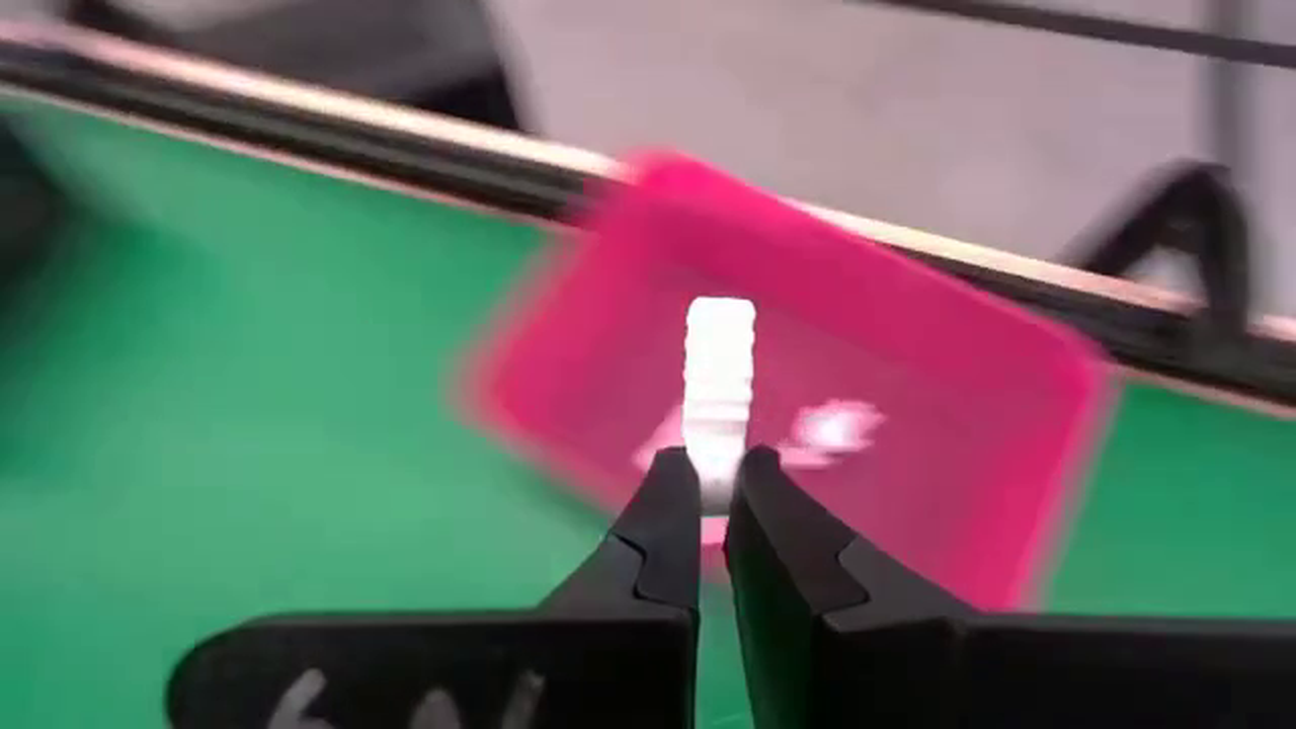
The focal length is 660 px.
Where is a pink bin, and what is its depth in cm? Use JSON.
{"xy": [924, 408], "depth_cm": 27.4}
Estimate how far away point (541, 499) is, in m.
0.29
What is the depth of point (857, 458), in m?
0.27
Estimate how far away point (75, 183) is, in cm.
39.0
